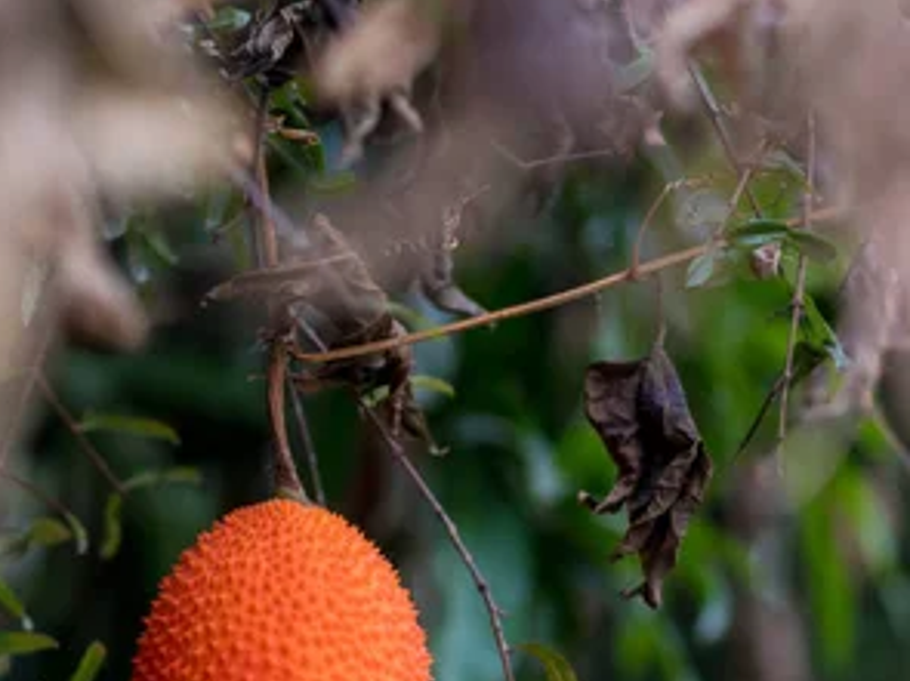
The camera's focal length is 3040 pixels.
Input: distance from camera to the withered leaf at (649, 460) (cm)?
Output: About 85.7 centimetres
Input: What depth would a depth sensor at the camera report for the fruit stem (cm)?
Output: About 89.0 centimetres
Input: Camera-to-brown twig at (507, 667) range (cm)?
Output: About 87.0 centimetres
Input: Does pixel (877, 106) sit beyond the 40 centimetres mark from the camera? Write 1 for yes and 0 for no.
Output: 1
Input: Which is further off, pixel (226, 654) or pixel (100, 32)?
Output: Pixel (226, 654)
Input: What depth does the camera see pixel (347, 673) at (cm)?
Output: About 85.7 centimetres
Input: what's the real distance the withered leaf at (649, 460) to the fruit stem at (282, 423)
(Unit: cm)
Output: About 10.9 centimetres
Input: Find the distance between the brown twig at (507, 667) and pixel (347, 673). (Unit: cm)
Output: About 4.8 centimetres
